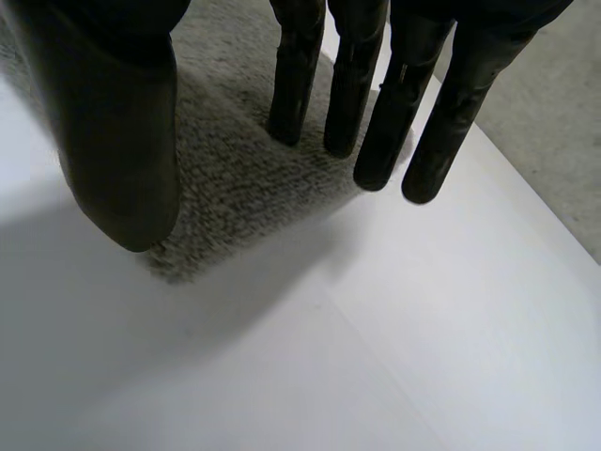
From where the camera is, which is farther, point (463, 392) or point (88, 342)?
point (463, 392)

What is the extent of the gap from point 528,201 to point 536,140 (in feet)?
0.40

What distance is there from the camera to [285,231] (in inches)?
7.03

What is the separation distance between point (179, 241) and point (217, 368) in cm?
4.9

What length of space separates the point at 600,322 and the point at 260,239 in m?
0.44

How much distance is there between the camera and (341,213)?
21.5cm

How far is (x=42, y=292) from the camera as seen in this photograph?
10.8cm

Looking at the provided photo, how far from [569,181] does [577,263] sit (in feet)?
0.47

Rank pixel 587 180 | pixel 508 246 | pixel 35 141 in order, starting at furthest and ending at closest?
pixel 587 180 → pixel 508 246 → pixel 35 141

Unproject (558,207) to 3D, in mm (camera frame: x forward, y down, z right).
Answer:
(581, -24, 414)

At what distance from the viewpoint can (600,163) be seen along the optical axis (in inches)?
21.06

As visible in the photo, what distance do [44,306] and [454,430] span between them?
0.596 feet

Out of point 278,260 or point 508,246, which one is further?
point 508,246

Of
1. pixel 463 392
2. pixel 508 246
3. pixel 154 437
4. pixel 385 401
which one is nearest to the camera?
pixel 154 437

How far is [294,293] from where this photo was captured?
163 millimetres

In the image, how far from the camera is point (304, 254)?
179 mm

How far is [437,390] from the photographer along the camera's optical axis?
0.18 m

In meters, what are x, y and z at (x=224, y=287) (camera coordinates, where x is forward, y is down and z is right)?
(0.144, 0.025, -0.028)

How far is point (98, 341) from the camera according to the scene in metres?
0.11

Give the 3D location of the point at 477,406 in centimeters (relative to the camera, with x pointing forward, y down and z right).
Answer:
(19.8, 9.9, 9.7)

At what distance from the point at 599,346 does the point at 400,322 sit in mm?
306

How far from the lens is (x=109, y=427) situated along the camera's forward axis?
0.333ft

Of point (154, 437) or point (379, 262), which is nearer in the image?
point (154, 437)
